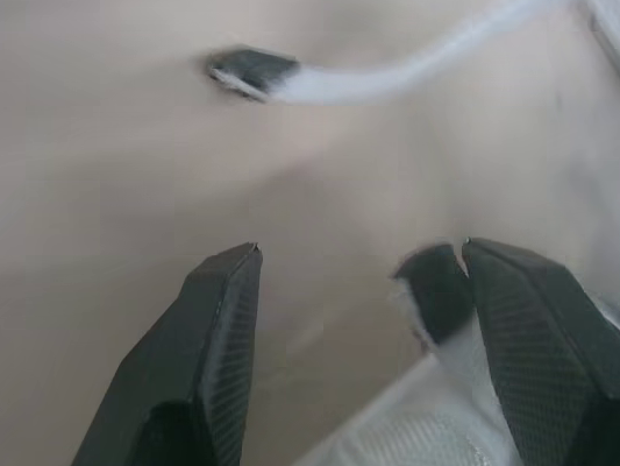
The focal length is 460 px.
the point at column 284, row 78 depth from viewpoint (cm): 14.0
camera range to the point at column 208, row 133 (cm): 12.3
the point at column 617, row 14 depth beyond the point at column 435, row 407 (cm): 21.3
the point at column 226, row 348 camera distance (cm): 7.1
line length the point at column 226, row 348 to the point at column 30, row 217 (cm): 5.5
